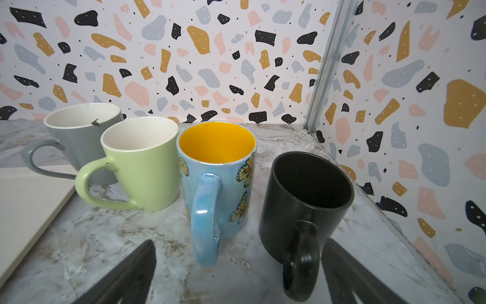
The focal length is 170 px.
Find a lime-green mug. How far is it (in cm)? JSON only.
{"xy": [139, 140], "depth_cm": 22.8}
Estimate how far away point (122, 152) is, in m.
0.170
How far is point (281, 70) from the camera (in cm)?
45.2
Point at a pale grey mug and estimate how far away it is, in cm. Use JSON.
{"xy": [81, 128], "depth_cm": 20.3}
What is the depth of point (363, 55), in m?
0.369
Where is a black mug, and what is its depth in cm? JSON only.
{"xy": [306, 211], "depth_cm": 14.4}
